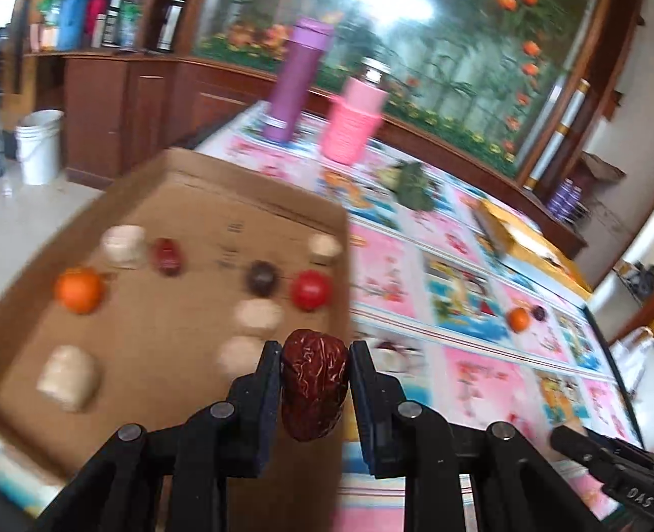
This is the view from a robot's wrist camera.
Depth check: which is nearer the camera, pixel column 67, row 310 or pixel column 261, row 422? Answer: Pixel column 261, row 422.
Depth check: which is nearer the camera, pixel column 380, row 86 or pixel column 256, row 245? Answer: Pixel column 256, row 245.
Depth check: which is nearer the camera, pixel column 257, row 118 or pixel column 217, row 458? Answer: Pixel column 217, row 458.
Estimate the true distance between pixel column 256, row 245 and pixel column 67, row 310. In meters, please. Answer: 0.170 meters.
